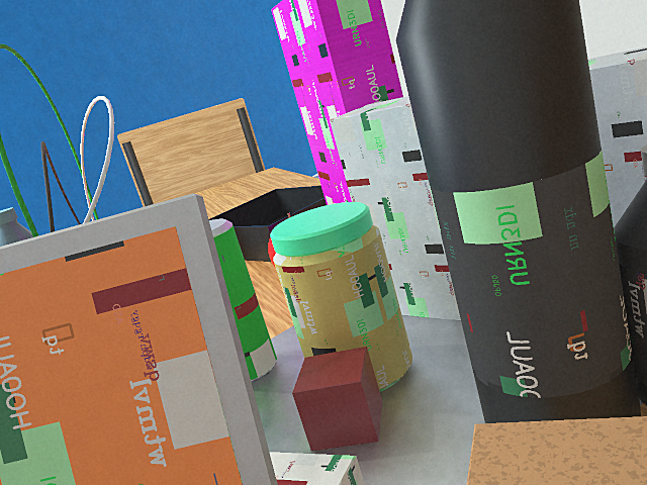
Input: Which one is closer up, the spot at pixel x=208, y=399 or the jar at x=342, y=287?
Output: spot at pixel x=208, y=399
Input: How distant is the spot at pixel x=534, y=106 from the jar at x=342, y=287 in mm? No need to be exact. Number only.
Output: 185
Input: Depth reading at the block at x=339, y=399 in mm? No need to be exact. Number only.
Output: 383
